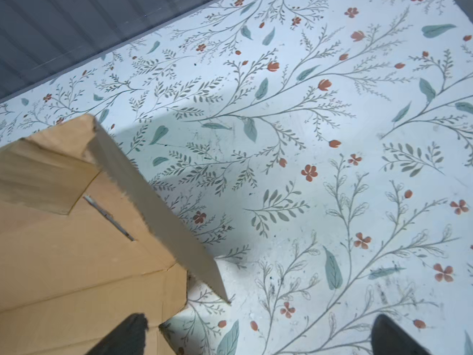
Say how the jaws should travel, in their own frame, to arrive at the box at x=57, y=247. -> 0.185 metres left, 0.062 metres down, 0.121 metres forward.
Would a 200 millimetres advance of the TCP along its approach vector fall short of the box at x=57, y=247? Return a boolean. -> False
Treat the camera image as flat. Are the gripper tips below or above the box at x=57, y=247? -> Below.
